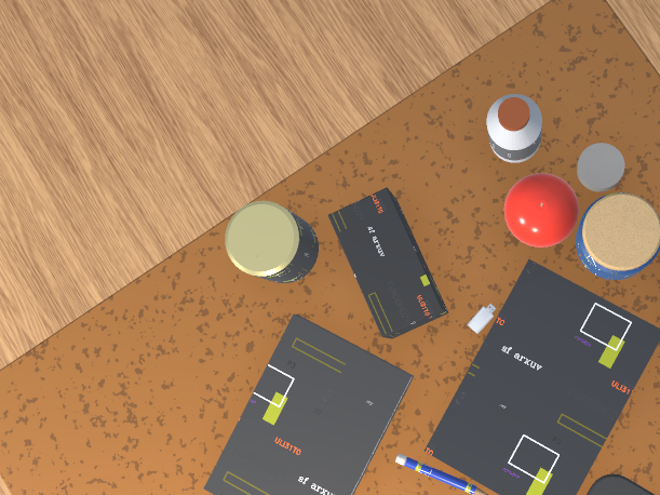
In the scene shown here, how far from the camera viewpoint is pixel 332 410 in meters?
1.124

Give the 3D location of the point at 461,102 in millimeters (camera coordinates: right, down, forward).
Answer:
(139, -154, 1160)

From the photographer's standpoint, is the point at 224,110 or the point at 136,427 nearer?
the point at 136,427

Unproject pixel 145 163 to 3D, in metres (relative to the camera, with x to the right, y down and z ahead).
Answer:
(-0.351, -0.159, 2.107)

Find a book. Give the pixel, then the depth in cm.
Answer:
(543, 391), 109.8 cm

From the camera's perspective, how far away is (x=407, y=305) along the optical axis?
1.063 meters

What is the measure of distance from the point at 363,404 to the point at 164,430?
0.222 meters

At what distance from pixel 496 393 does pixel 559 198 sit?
0.207 meters

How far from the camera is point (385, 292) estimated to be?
1068mm

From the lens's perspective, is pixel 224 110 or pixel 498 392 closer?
pixel 498 392

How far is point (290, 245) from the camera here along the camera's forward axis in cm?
106.4

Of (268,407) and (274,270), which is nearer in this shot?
(274,270)

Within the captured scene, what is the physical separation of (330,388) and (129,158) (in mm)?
1104

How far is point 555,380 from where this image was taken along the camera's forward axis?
1.097 meters

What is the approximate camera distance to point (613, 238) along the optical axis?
3.348 feet

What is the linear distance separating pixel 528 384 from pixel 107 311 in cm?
45.9

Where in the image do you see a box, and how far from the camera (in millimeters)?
(388, 264), 1070 millimeters

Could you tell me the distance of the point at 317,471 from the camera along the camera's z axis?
1.120 m

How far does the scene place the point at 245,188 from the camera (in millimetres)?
2066
